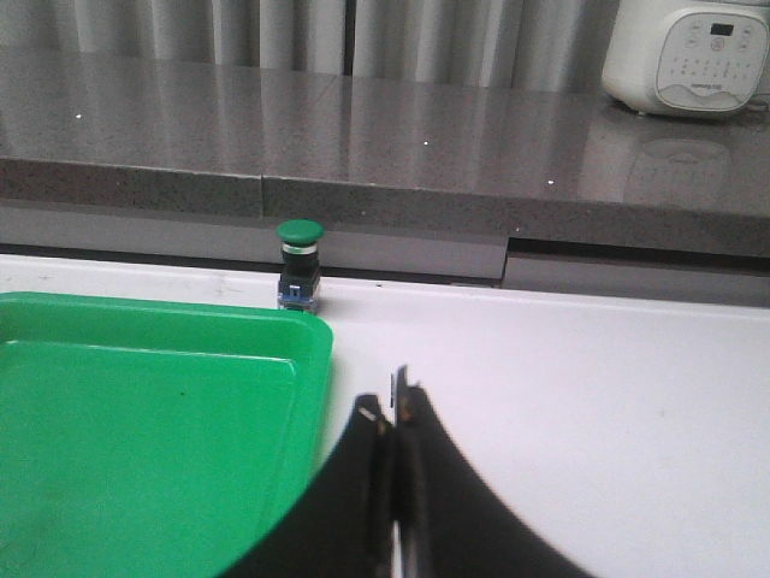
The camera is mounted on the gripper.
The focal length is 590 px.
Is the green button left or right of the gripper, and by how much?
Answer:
Probably 0.070 metres to the left.
